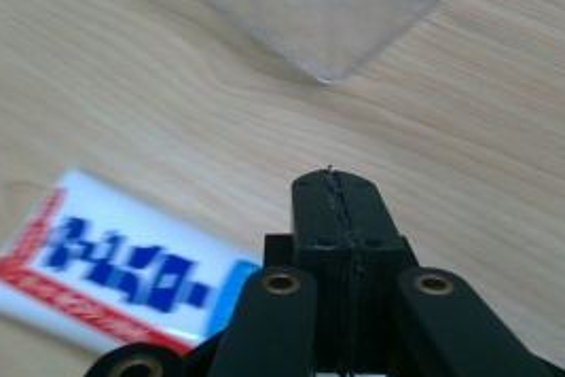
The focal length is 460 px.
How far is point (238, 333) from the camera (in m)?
0.060
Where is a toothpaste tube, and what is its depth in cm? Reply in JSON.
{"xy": [106, 274], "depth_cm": 16.4}
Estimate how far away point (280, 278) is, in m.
0.074
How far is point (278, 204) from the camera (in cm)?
17.8
